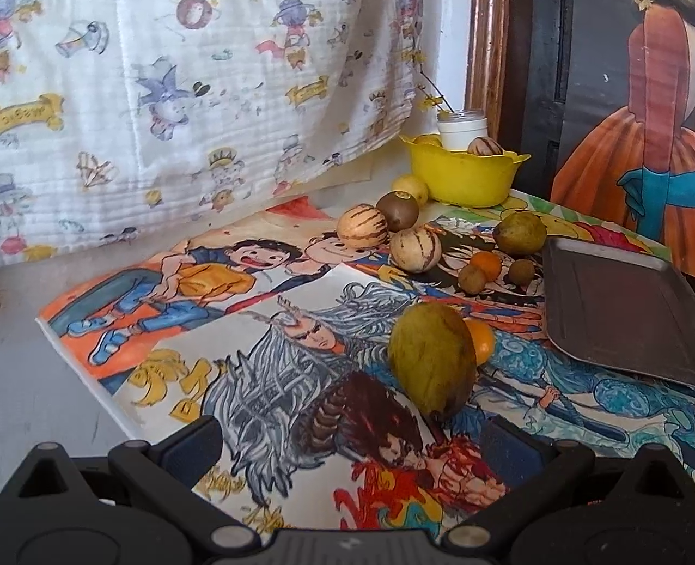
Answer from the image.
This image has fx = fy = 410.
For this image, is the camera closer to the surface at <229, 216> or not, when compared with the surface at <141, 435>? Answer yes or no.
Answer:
no
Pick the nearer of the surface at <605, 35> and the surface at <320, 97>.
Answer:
the surface at <320, 97>
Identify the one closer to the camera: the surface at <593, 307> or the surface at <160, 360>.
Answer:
the surface at <160, 360>
